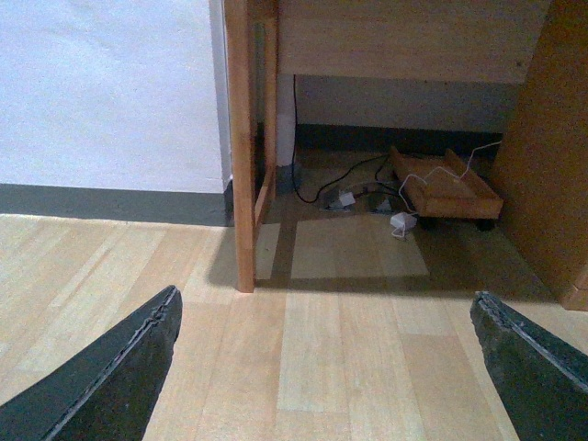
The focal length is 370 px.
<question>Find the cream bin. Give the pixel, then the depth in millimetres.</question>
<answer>I don't see the cream bin anywhere in the frame.</answer>
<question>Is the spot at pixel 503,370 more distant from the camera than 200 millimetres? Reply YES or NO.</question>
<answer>NO</answer>
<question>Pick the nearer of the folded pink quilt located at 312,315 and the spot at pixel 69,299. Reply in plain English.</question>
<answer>I don't see a folded pink quilt.</answer>
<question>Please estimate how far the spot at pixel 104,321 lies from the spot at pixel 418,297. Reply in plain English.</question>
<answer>The spot at pixel 104,321 and the spot at pixel 418,297 sit about 692 millimetres from each other.</answer>
